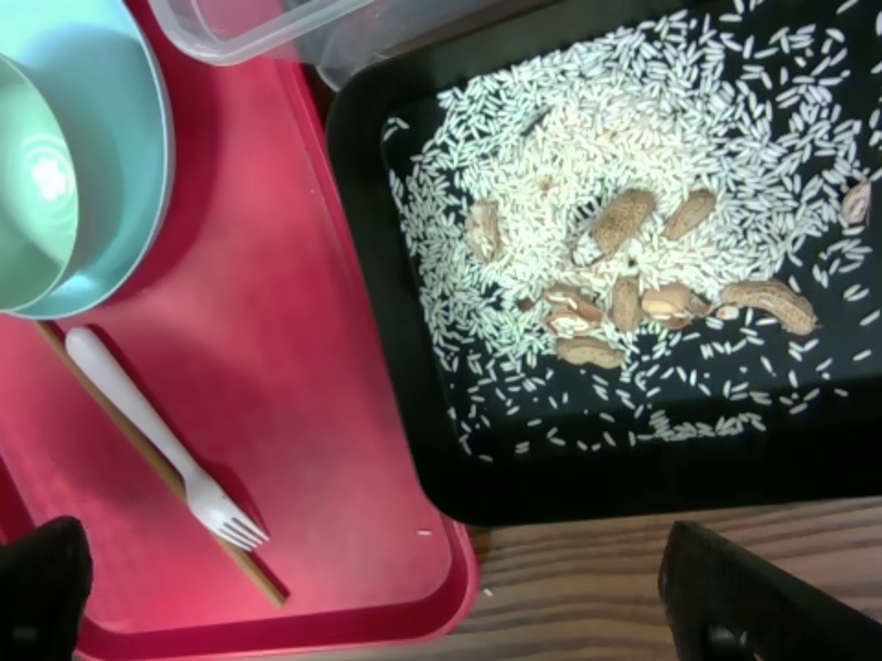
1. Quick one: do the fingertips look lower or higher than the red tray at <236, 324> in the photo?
lower
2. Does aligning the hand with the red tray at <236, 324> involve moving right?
no
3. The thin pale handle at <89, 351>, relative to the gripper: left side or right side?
left
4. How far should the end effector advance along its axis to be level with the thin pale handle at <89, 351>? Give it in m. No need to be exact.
0.22 m
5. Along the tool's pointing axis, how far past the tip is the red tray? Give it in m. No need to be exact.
0.20 m
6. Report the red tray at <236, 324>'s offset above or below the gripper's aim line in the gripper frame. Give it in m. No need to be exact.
0.05 m down
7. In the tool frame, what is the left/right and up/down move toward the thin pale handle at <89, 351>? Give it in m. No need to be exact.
0.16 m left, then 0.07 m down
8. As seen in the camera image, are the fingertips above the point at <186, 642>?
yes
